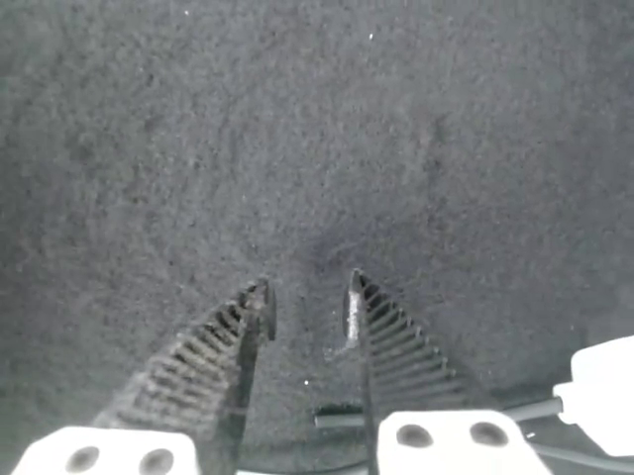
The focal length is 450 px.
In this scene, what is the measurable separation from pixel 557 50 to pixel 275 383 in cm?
12.7

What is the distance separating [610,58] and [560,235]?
0.051 meters

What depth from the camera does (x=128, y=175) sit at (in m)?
0.133

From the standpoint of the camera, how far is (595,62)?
125 mm

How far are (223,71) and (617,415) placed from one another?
0.160 metres

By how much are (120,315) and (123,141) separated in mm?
53

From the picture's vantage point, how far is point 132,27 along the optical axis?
125 mm

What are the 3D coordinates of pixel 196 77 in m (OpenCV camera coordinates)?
(-0.032, -0.043, 0.127)

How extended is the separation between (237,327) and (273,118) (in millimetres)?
60

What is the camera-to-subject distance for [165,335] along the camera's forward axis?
0.141 m

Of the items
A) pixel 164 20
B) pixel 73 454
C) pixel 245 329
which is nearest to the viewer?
pixel 73 454

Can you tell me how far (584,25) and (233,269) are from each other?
121 millimetres

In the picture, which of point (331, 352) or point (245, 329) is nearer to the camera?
point (245, 329)

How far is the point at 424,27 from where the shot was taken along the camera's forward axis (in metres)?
0.124

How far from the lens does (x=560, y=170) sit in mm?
130

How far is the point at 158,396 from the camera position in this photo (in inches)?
3.35

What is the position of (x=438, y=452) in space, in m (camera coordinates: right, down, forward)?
(0.020, 0.035, 0.072)

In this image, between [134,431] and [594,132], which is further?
[594,132]

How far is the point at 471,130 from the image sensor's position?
0.421 ft

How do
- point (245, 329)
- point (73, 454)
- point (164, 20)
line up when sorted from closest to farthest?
point (73, 454)
point (245, 329)
point (164, 20)

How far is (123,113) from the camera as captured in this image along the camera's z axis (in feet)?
0.424

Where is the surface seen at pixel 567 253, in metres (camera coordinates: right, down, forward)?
(0.076, 0.007, 0.134)
